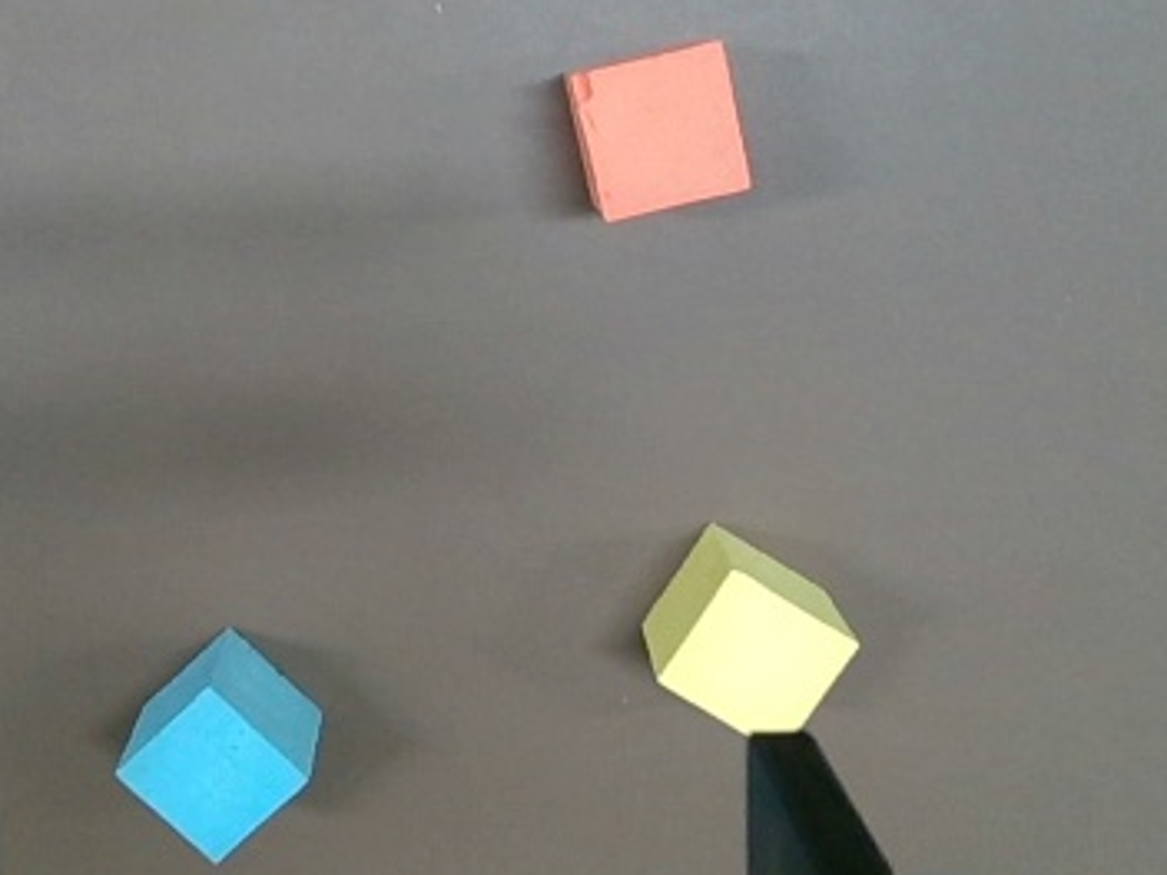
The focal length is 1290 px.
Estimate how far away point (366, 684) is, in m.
0.602
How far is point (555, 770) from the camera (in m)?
0.607
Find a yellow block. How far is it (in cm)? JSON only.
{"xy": [750, 641], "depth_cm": 53.2}
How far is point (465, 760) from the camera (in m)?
0.607
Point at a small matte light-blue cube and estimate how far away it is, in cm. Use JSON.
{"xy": [227, 740], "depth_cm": 54.3}
